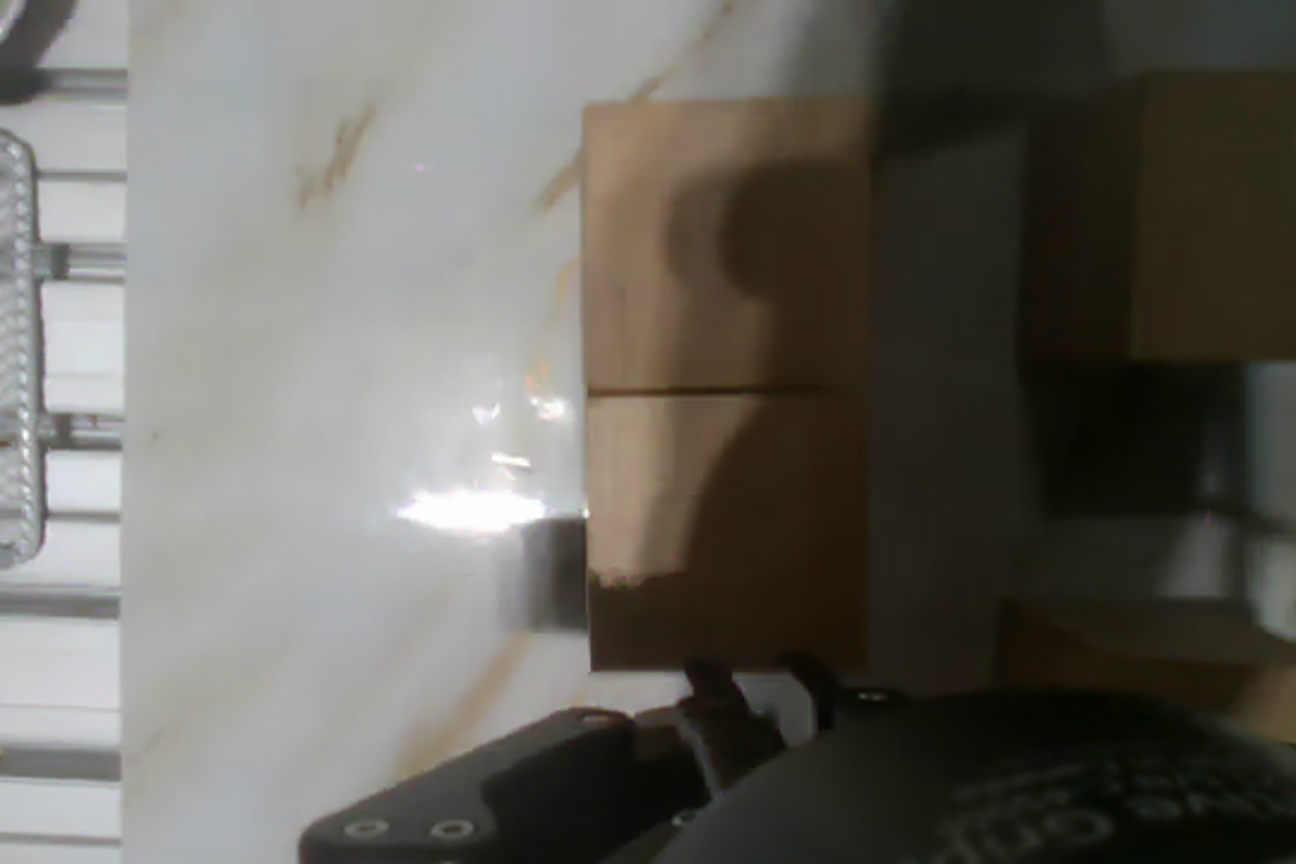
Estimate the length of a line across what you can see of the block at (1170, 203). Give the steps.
Actual size ~ 5.5 cm
Opposite edges: (1170, 73), (1170, 361)
Size in the image = 361 - 73 = 288 px
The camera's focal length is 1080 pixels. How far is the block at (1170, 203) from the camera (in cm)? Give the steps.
Depth = focal length * actual size / size in the image = 1080 * 5.5 / 288 = 20.6 cm
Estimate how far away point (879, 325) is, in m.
0.27
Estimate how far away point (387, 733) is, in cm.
28.1
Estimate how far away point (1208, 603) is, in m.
0.27
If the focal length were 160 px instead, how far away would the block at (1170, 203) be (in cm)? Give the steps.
Depth = focal length * actual size / size in the image = 160 * 5.5 / 288 = 3.1 cm
